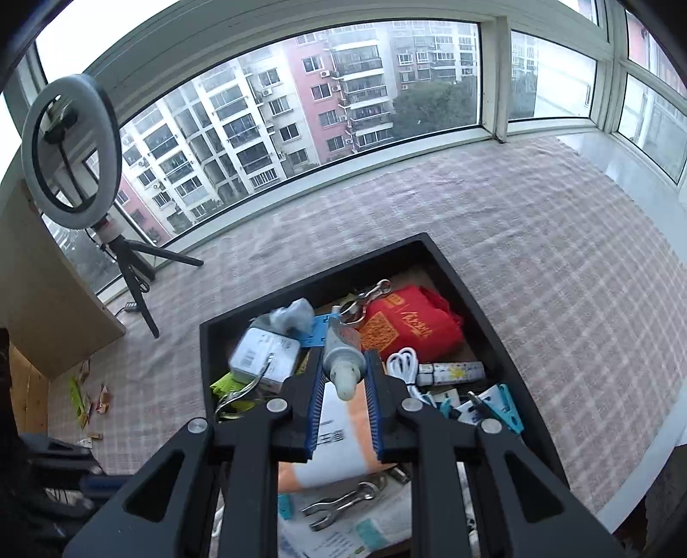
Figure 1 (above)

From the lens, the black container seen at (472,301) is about 26 cm away.
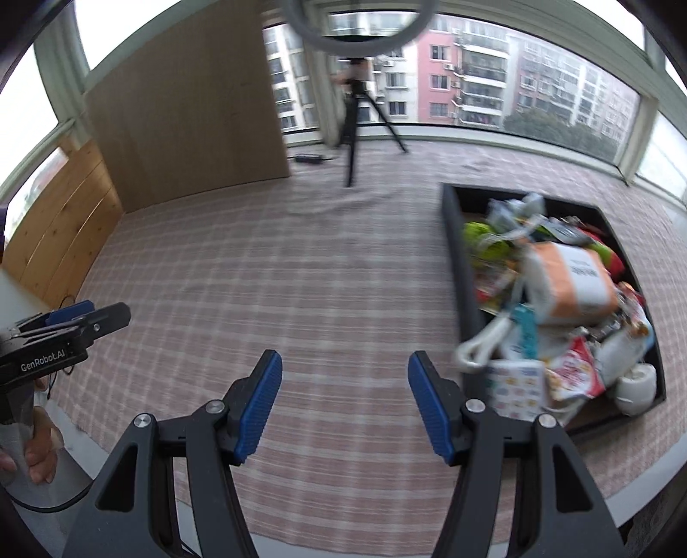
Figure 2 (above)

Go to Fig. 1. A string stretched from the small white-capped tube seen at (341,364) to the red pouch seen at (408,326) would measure 16 cm.
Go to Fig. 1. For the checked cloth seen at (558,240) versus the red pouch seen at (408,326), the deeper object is the checked cloth.
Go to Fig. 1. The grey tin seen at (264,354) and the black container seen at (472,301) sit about 23 cm from each other.
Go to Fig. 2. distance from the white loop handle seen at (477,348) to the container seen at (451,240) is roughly 17 cm
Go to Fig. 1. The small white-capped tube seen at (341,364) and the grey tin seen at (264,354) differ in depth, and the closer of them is the small white-capped tube.
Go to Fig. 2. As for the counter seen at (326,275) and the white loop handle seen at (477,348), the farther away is the counter.
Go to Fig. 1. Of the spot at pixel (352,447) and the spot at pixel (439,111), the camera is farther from the spot at pixel (439,111).
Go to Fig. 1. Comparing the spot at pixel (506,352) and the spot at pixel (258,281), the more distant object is the spot at pixel (258,281).
